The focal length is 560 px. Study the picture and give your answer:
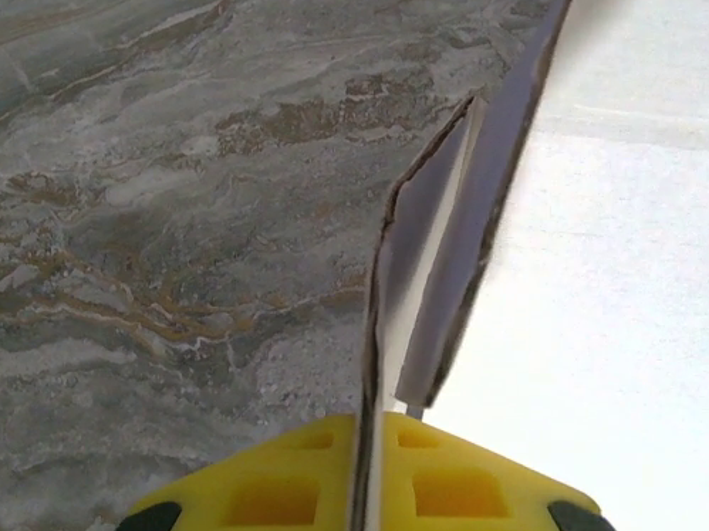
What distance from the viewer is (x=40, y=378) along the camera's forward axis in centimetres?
19.5

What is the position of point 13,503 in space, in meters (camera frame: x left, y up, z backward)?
(0.106, -0.074, -0.176)

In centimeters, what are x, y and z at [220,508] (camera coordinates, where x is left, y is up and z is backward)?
(1.5, -2.8, -6.4)

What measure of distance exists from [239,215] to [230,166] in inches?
1.07

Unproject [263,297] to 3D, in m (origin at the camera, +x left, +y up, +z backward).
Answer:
(0.036, -0.012, -0.220)

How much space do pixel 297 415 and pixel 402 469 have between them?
0.133 metres

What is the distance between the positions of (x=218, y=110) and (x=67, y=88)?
2.88 inches

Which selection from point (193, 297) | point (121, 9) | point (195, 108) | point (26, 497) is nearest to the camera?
point (26, 497)

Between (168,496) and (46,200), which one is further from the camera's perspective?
(46,200)

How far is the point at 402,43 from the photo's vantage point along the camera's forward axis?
30.8 centimetres

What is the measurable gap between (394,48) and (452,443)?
26.8 cm

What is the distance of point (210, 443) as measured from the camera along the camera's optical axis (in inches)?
7.52

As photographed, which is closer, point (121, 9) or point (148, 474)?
point (148, 474)

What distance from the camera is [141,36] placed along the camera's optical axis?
0.941ft

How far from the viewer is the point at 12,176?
9.25 inches

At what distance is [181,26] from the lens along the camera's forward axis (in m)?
0.294

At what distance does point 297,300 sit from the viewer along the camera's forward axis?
0.221 meters

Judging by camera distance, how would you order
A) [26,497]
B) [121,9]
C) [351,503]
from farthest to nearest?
[121,9], [26,497], [351,503]

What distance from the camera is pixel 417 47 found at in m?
0.307

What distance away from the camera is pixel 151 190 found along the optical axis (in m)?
0.239

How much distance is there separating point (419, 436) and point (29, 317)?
0.587ft

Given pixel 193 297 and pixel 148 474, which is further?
pixel 193 297

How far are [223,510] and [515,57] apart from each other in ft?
1.009
